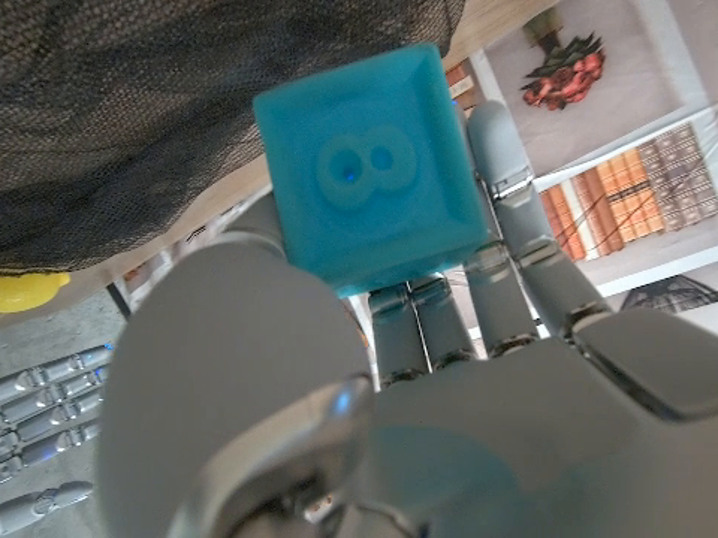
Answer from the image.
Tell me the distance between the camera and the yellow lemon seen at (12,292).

Roughly 43.0 cm

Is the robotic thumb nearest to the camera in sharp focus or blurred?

Blurred.

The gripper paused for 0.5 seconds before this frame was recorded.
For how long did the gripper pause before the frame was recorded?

0.5 seconds.

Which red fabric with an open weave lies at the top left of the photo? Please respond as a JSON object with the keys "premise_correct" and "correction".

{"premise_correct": false, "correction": "The mesh fabric at the top left is black, not red."}

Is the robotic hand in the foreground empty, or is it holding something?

The hand is holding a block.

